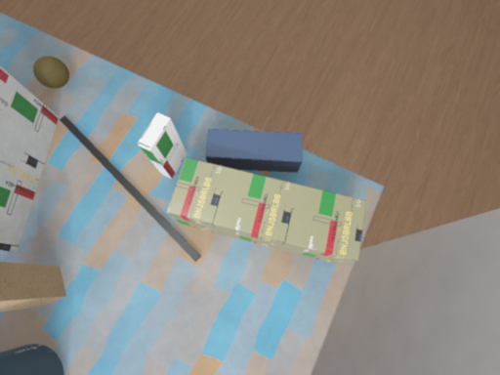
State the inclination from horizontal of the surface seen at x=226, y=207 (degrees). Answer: 0°
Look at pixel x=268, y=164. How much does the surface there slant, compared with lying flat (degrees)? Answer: 89°
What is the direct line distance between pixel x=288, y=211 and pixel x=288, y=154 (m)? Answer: 0.08 metres
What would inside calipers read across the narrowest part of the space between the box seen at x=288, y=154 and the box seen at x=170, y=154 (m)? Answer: 0.03 metres
